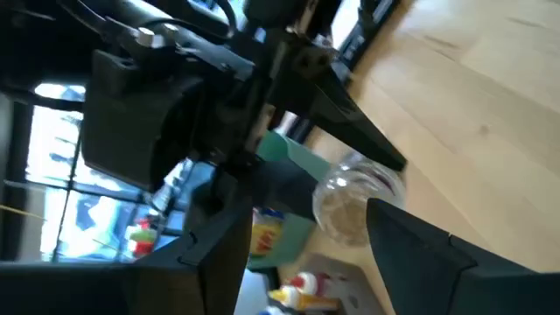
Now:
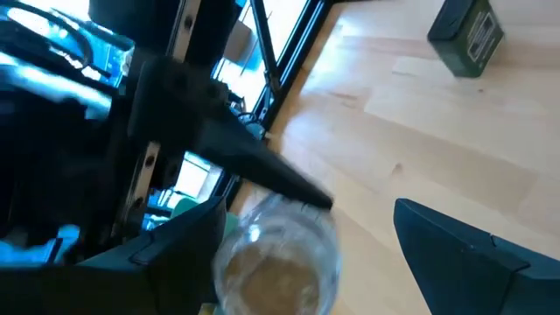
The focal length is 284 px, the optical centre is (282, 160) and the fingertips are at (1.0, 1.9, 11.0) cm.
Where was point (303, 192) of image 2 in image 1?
[385, 156]
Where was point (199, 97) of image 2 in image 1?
[313, 68]
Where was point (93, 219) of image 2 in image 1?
[231, 148]
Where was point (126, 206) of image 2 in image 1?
[250, 140]
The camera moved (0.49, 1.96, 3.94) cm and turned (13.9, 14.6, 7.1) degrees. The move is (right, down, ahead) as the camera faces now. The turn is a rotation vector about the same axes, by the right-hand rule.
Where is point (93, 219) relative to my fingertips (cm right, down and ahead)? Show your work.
Same point in image 1: (231, 148)
Lens distortion: small
With the camera's turn undone = (231, 148) rotated by (-13.9, -14.6, -7.1) degrees = (152, 232)
Shift in x = 152 - 93 = 59 px
Pixels from centre = 152 - 282 = -130 px
Depth = (focal length * move right - pixels from centre * move ahead) / shift = (284 * 0.49 - (-130) * 3.94) / 59 = (139.16 - (-512.2)) / 59 = 651.36 / 59 = 11.0 cm
Right of the camera = (x - centre x) * depth / focal length = (93 - 282) * 11.0 / 284 = -7.3 cm
Down from the camera = (y - centre y) * depth / focal length = (219 - 160) * 11.0 / 284 = 2.3 cm
From the fingertips = (right, down, depth) - fingertips = (-7.3, 2.3, 11.0) - (1.0, 1.9, 11.0) = (-8.3, 0.4, 0.0) cm
Is that point where the fingertips would close? no
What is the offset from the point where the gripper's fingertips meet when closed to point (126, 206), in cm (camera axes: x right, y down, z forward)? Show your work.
Same point in image 1: (250, 140)
Lens distortion: small
With the camera's turn undone = (250, 140) rotated by (-13.9, -14.6, -7.1) degrees = (174, 220)
Shift in x = 174 - 126 = 48 px
Pixels from centre = 174 - 282 = -108 px
Depth = (focal length * move right - pixels from centre * move ahead) / shift = (284 * 0.49 - (-108) * 3.94) / 48 = (139.16 - (-425.52)) / 48 = 564.68 / 48 = 11.8 cm
Right of the camera = (x - centre x) * depth / focal length = (126 - 282) * 11.8 / 284 = -6.5 cm
Down from the camera = (y - centre y) * depth / focal length = (206 - 160) * 11.8 / 284 = 1.9 cm
From the fingertips = (right, down, depth) - fingertips = (-6.5, 1.9, 11.8) - (1.0, 1.9, 11.0) = (-7.5, 0.0, 0.8) cm
Is that point where the fingertips would close? no
